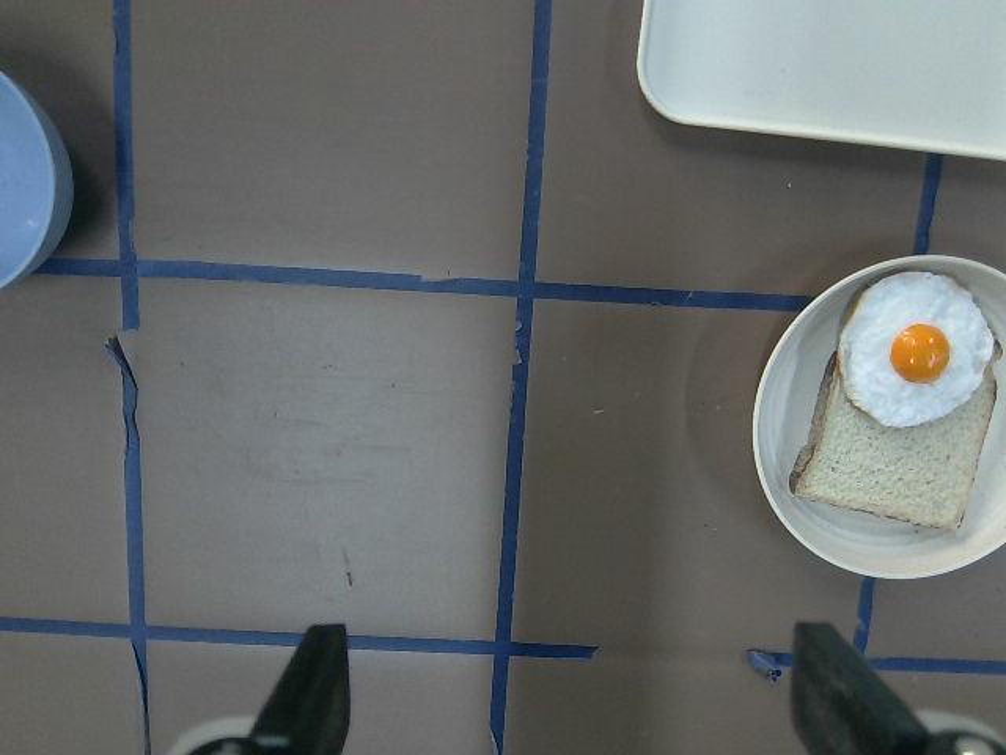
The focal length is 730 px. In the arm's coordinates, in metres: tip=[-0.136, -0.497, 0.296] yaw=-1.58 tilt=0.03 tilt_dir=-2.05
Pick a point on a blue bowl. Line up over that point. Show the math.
Blue bowl: at (24, 175)
Spot straight below the gripper: (519, 412)
Gap right in the image ≈ -0.284 m
Gap up in the image ≈ 0.147 m
Image right, in the arm's axes = (cos(yaw), sin(yaw)) = (cos(-1.58), sin(-1.58)) = (-0.009, -1.000)
Image up, in the arm's axes = (-sin(yaw), cos(yaw)) = (1.000, -0.009)
Move = gap right × image right + gap up × image up = -0.284 × (-0.009, -1.000) + 0.147 × (1.000, -0.009) = (0.150, 0.283) m
Goal = tip + move = (-0.136, -0.497) + (0.150, 0.283) = (0.014, -0.214) m
Length of the move = √(0.150² + 0.283²) = 0.320 m
Lined up before the move (within 0.02 m)? 0.320 ≥ 0.02, so no
